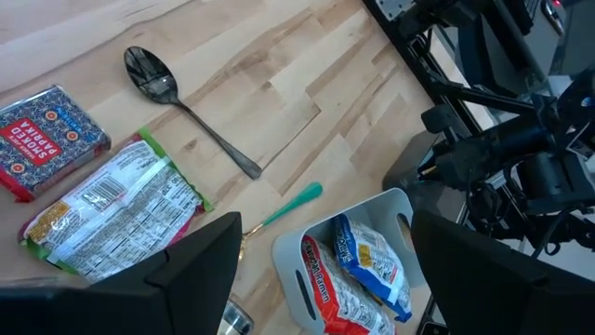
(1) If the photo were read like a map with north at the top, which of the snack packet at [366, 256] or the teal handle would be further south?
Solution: the snack packet
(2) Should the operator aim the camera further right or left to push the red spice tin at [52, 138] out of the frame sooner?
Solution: right
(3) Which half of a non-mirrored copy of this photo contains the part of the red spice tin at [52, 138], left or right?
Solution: left
